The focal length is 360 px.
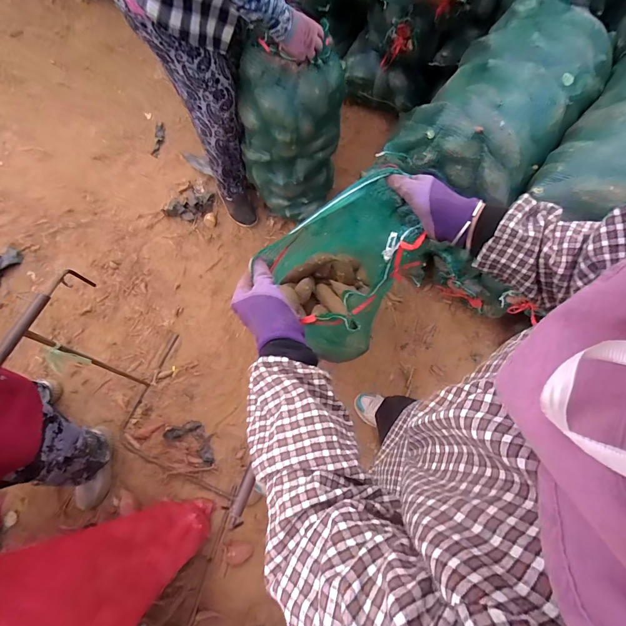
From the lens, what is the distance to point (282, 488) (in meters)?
0.311

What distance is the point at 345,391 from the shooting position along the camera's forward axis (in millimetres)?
1402

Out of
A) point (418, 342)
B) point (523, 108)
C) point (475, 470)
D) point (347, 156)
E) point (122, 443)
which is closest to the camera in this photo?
point (475, 470)

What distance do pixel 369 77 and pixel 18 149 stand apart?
5.795 feet

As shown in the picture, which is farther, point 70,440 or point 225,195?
point 225,195

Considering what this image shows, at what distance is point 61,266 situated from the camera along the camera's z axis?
1567 mm

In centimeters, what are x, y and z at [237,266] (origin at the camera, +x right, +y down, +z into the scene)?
(-31.9, -19.5, 149.9)

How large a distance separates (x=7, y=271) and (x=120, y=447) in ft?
3.214

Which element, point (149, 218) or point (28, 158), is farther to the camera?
point (28, 158)

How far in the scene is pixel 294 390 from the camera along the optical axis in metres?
0.350

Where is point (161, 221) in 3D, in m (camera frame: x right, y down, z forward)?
(-0.672, -0.406, 1.585)

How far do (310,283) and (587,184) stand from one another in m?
0.690

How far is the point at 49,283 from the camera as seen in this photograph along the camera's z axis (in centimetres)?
151.4

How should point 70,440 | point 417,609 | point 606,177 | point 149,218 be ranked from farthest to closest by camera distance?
point 149,218 > point 70,440 > point 606,177 > point 417,609

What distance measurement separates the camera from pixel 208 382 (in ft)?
4.366

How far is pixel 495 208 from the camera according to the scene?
92.3 cm

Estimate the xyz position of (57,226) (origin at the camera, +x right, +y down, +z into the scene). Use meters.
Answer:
(-1.178, -0.400, 1.650)

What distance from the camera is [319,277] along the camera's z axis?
109.2cm

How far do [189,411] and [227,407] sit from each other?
0.137 metres

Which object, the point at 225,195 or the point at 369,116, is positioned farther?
the point at 369,116

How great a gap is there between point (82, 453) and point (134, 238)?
912 millimetres

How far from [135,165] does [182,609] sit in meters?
1.872

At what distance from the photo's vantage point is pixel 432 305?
146.8 cm
